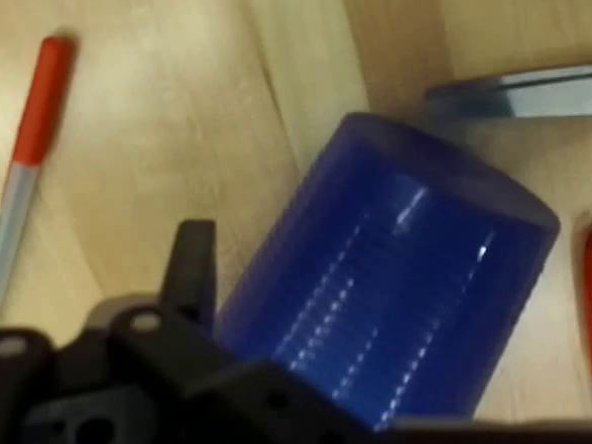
> How do the blue cup located at x=395, y=269 and the thin red-capped pen located at x=26, y=148 compare, which is closer to the camera?
It looks like the blue cup is nearer.
> The point at x=525, y=8 is how far from the camera? No need to be exact.
It's roughly 205 mm from the lens.
> More than 60 mm between the camera and the point at x=210, y=382?
yep
